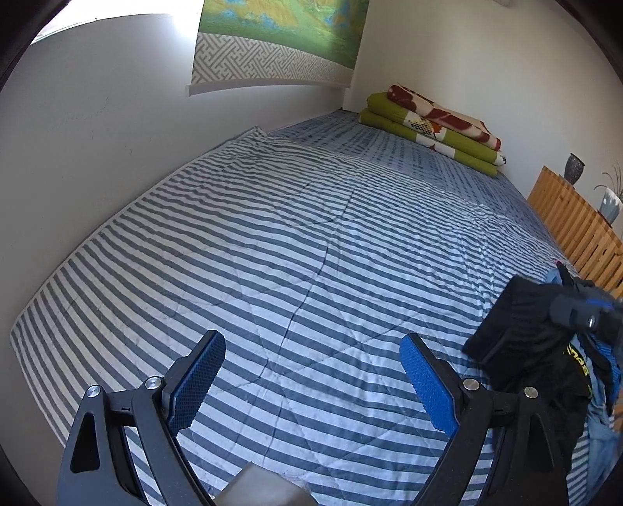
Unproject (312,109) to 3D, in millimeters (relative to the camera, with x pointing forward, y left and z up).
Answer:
(1189, -3, 913)

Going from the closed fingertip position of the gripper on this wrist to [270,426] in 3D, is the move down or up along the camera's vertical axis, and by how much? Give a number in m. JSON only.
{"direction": "down", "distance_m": 0.134}

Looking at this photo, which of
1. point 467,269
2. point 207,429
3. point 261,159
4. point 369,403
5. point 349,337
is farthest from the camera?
point 261,159

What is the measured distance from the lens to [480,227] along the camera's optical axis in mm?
566

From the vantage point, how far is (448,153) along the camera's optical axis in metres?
1.19

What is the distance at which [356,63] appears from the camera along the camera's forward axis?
1.37m

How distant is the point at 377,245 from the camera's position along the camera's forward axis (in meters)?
0.44

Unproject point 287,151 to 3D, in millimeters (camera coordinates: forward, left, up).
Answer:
(711, 76, 368)

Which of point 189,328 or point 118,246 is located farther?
point 118,246

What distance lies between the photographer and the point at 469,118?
1.23 metres

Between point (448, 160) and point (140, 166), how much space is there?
142.8 centimetres

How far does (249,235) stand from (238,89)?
0.58 metres

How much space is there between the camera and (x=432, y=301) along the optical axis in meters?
0.36

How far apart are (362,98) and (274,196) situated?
1691 millimetres

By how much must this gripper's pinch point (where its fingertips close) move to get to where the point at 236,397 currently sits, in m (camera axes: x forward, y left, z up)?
(0.094, 0.082, -0.110)

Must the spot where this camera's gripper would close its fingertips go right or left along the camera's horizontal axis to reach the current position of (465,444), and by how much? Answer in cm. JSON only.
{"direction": "right", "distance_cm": 4.3}

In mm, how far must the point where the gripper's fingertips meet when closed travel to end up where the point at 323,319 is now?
186

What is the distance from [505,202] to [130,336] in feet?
4.60

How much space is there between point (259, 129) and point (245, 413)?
36.54 inches

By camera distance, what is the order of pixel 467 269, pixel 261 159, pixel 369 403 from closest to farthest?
1. pixel 369 403
2. pixel 467 269
3. pixel 261 159

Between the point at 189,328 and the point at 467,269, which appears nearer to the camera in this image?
the point at 189,328

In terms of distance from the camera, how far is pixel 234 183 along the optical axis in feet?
1.73

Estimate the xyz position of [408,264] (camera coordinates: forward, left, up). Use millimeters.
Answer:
(414, -177, 3)

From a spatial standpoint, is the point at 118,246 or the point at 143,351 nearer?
the point at 143,351

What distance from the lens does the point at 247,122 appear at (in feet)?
2.47

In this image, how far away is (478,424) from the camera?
47mm

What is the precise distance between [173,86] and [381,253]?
24.12 inches
